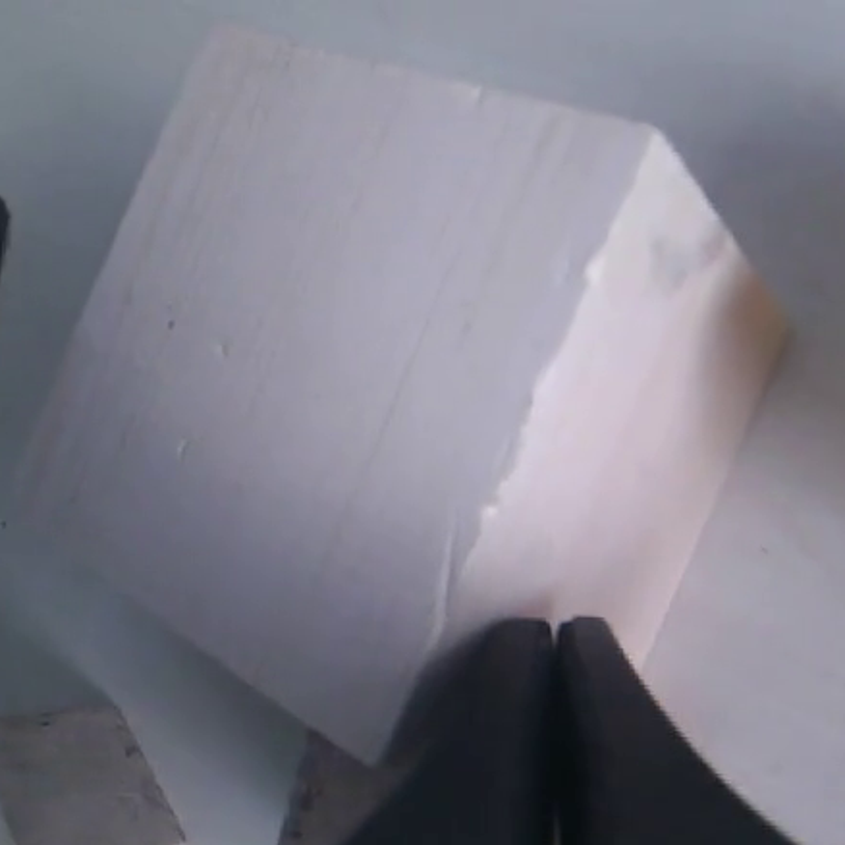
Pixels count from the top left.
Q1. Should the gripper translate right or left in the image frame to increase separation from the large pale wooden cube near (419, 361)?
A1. Right

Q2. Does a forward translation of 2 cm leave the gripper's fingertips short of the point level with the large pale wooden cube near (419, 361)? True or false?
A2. False

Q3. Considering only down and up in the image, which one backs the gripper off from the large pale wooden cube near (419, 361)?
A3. Down

